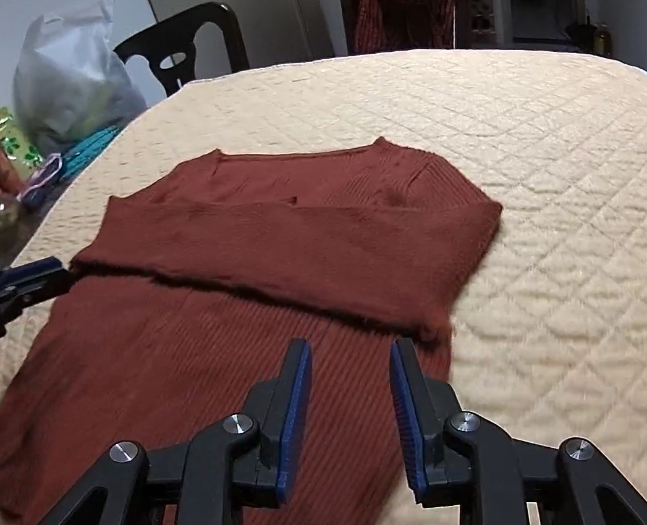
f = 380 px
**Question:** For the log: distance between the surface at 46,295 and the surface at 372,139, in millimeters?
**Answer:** approx 308 mm

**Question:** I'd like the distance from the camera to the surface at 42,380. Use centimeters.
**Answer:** Approximately 23.5 cm.

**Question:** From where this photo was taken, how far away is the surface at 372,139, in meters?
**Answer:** Somewhere near 0.349 m.

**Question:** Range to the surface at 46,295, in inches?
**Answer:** Its depth is about 8.2 in.

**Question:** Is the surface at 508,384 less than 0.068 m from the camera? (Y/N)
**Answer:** N

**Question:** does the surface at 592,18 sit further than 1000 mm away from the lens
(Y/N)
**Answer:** Y

